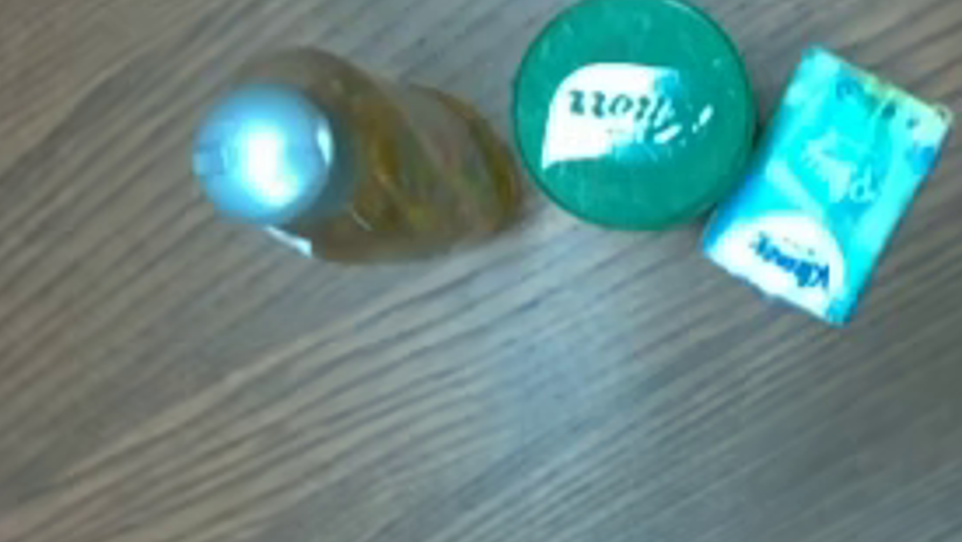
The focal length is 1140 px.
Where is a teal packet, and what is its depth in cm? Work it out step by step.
Position in the image: (806, 222)
Endpoints: (768, 290), (883, 82)
Size in the image = √((883 - 768)² + (290 - 82)²) = 238 px
Real size ≈ 7.3 cm
Distance from the camera = focal length · real size / size in the image = 1140 · 7.3 / 238 = 35.0 cm
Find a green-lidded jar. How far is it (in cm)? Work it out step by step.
Position in the image: (634, 99)
Endpoints: (515, 110), (753, 110)
Size in the image = 753 - 515 = 238 px
Real size ≈ 6.3 cm
Distance from the camera = focal length · real size / size in the image = 1140 · 6.3 / 238 = 30.2 cm
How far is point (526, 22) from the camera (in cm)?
39.3
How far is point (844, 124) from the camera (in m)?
0.34
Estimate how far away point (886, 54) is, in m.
0.37
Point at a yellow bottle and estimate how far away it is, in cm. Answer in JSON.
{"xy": [355, 159], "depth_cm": 24.3}
